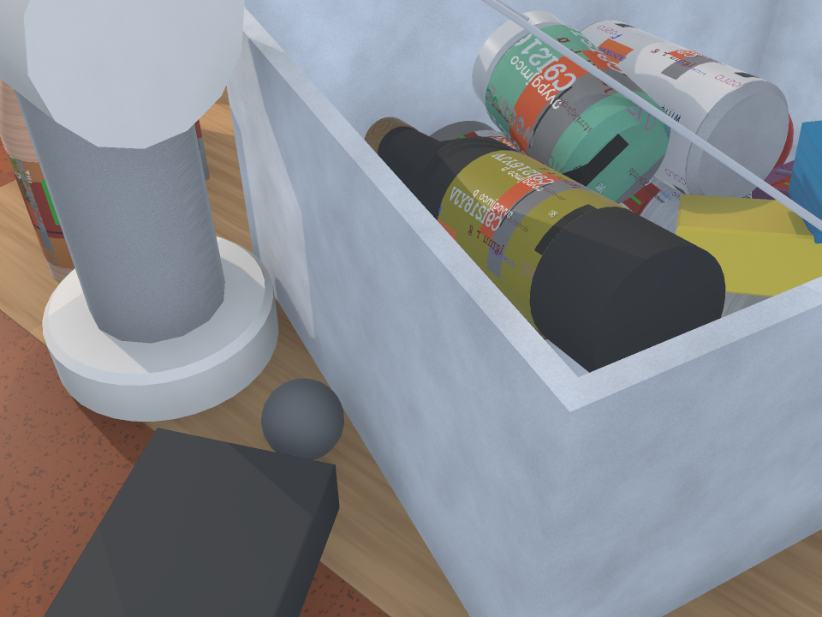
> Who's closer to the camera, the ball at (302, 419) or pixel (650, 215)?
The ball at (302, 419)
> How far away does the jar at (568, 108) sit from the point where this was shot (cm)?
Roughly 39.4 centimetres
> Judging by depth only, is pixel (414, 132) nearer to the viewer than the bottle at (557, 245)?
No
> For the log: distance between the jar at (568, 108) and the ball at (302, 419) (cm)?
Roughly 18.6 centimetres
